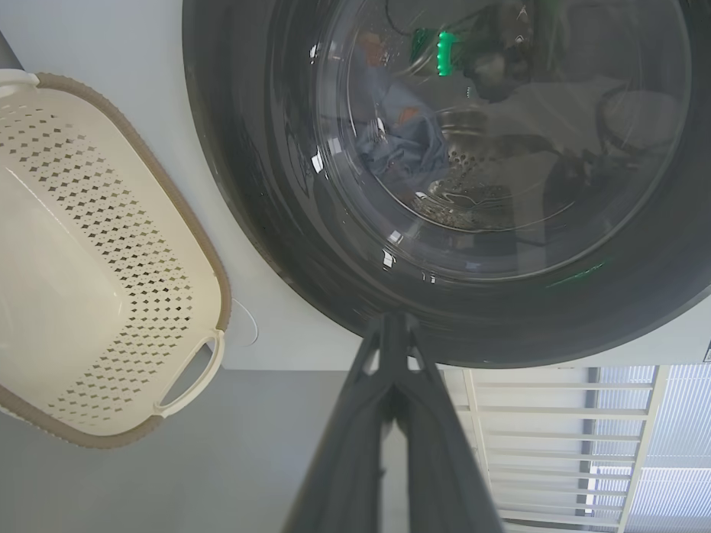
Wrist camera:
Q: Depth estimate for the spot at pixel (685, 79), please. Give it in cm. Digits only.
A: 21.7
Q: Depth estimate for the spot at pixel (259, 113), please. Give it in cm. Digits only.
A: 29.7
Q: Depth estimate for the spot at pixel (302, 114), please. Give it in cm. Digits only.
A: 30.9
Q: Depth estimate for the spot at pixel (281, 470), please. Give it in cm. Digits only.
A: 68.6
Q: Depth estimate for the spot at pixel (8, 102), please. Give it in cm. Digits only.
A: 28.6
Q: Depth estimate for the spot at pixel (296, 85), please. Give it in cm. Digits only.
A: 29.4
